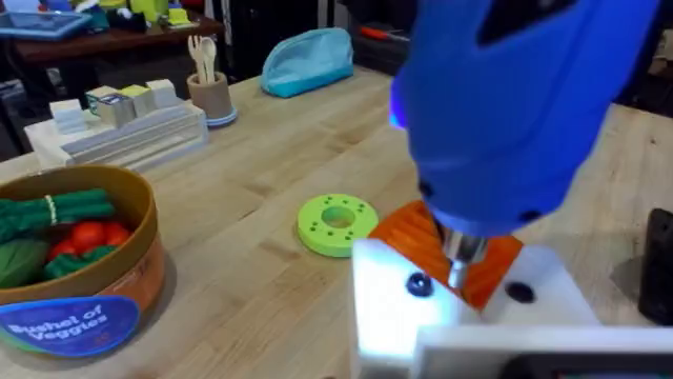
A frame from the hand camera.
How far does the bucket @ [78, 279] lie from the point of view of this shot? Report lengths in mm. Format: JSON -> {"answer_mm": 240}
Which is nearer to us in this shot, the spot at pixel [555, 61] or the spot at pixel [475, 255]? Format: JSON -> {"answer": "spot at pixel [555, 61]"}
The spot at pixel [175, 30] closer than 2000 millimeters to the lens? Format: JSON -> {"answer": true}
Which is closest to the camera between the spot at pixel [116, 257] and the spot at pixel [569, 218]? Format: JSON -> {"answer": "spot at pixel [116, 257]"}
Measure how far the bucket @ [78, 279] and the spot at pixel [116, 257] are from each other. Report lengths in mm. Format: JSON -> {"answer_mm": 24}
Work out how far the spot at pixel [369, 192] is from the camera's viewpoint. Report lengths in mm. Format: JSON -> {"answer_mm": 490}
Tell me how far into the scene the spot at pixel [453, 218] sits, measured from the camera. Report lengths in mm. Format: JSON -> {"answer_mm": 104}
